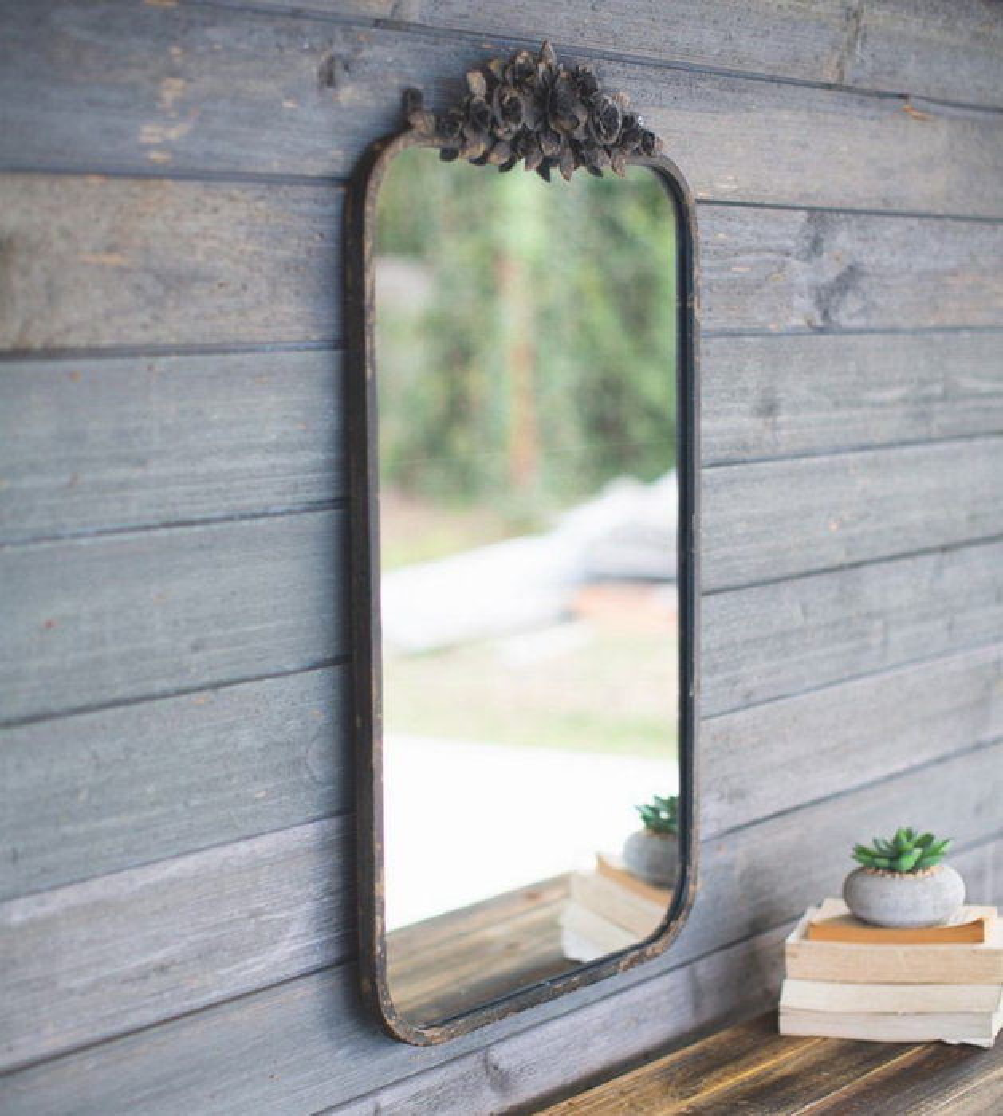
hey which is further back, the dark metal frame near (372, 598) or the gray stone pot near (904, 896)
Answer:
The gray stone pot.
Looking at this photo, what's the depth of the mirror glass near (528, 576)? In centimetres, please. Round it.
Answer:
204 centimetres.
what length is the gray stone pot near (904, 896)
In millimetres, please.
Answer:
110 millimetres.
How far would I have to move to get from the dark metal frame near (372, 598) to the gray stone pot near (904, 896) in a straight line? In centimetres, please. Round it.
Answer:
62 centimetres.
